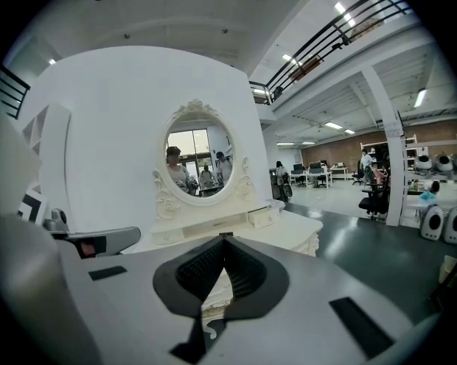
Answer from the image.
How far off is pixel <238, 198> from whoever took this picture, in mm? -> I'd say 765 mm.
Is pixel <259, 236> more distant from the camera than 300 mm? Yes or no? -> Yes.
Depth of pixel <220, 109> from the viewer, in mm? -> The camera is 725 mm from pixel <220, 109>.
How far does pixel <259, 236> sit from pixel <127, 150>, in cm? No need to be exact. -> About 91 cm.
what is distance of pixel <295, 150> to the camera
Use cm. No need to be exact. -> It's about 471 cm away.
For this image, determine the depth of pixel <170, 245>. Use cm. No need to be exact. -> 51 cm, roughly.
